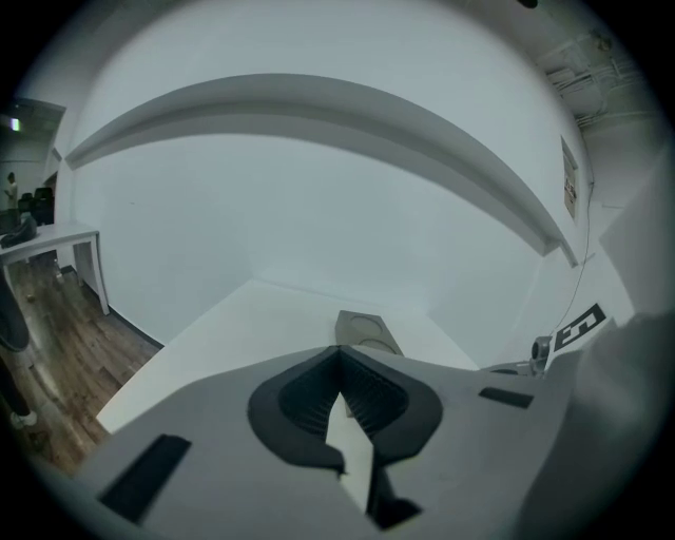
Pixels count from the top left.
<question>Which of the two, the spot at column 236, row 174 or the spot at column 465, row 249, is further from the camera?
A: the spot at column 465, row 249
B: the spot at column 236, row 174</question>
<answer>A: the spot at column 465, row 249</answer>
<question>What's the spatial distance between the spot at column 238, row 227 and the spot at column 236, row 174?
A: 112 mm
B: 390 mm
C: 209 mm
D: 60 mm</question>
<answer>C: 209 mm</answer>
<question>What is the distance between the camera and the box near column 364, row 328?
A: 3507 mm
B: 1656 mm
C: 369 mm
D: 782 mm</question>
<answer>C: 369 mm</answer>
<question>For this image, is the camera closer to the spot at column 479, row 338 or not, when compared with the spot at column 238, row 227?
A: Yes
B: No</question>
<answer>B: No</answer>
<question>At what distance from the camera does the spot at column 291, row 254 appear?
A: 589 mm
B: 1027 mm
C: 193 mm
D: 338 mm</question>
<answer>A: 589 mm</answer>
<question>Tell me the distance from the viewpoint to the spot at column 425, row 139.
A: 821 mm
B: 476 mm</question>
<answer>B: 476 mm</answer>
